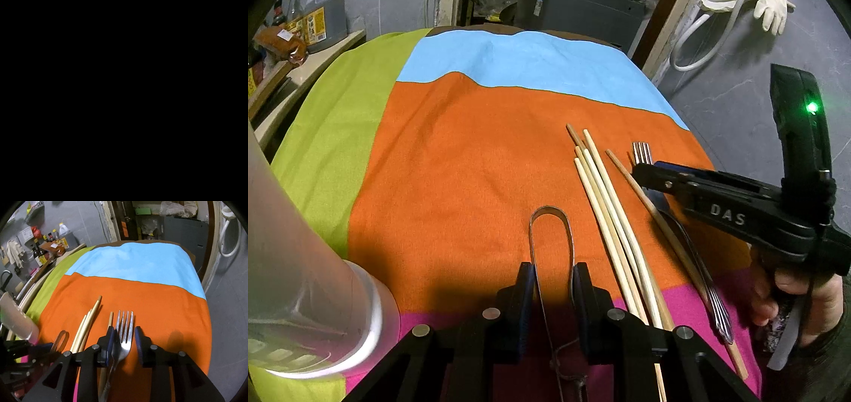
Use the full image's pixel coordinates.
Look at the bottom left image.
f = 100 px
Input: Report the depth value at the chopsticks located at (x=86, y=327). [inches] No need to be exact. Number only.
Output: 5
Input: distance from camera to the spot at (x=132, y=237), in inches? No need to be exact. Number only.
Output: 42
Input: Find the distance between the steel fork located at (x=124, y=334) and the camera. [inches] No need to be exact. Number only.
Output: 5
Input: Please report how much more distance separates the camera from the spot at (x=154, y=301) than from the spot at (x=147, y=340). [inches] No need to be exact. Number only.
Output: 2
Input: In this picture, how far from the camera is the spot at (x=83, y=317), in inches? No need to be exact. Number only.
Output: 6
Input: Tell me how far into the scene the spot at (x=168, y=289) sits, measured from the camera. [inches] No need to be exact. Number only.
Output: 5
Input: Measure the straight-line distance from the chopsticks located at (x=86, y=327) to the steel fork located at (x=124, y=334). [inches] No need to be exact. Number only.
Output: 2
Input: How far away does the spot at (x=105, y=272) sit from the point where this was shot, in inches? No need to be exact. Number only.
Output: 8
